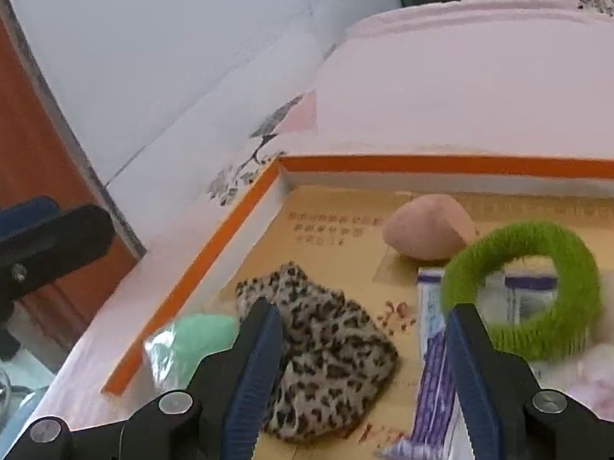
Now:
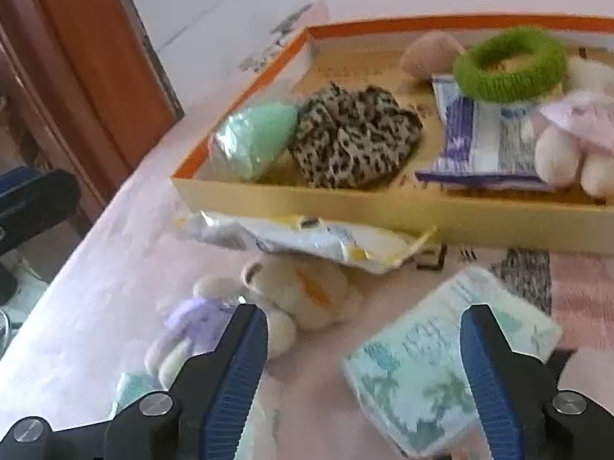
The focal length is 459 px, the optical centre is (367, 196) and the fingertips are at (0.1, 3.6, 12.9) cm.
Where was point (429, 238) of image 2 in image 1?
out of view
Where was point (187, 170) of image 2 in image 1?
[119, 381]
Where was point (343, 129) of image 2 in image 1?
[295, 356]
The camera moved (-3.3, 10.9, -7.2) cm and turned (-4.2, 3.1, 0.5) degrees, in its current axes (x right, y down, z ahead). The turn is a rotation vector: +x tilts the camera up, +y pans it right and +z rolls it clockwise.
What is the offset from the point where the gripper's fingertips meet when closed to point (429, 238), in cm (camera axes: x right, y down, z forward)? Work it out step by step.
Match in image 1: out of view, so can't triangulate
Estimated depth ≈ 22.9 cm
Right of the camera = (x − centre x) × depth / focal length = (429 − 367) × 22.9 / 459 = 3.1 cm
Down from the camera = (y − centre y) × depth / focal length = (238 − 196) × 22.9 / 459 = 2.1 cm
Offset = (right, down, depth) − fingertips = (3.1, 2.1, 22.9) − (0.1, 3.6, 12.9) = (3.0, -1.5, 10.0) cm
Between the fingers? no
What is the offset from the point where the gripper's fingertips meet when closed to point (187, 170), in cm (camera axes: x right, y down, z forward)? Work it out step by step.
Match in image 1: (119, 381)
Lens distortion: too large to triangulate
Estimated depth ≈ 29.5 cm
Right of the camera ≈ -12.2 cm
Down from the camera ≈ -1.8 cm
Offset = (right, down, depth) − fingertips = (-12.2, -1.8, 29.5) − (0.1, 3.6, 12.9) = (-12.3, -5.4, 16.6) cm
Between the fingers? no
